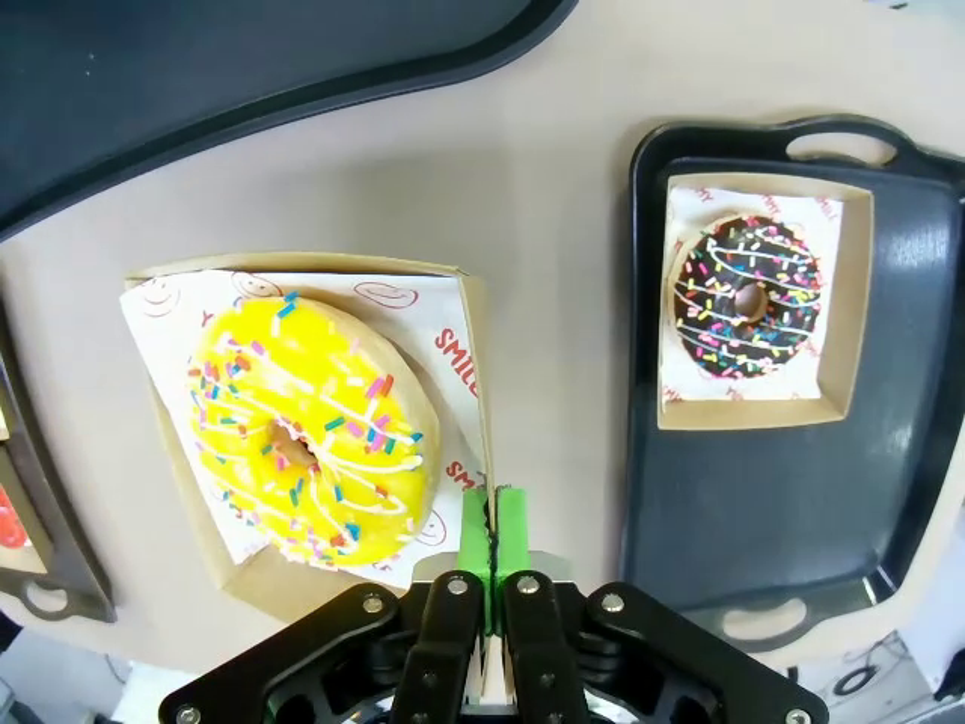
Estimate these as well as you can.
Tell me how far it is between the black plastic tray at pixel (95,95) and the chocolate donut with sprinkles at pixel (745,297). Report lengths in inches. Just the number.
17.1
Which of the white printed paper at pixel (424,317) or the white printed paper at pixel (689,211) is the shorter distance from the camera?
white printed paper at pixel (424,317)
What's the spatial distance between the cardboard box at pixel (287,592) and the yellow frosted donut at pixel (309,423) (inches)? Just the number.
3.6
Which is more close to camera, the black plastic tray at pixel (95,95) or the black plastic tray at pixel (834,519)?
black plastic tray at pixel (95,95)
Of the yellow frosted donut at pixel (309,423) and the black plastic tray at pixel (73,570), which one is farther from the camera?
black plastic tray
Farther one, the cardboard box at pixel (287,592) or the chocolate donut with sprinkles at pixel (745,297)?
chocolate donut with sprinkles
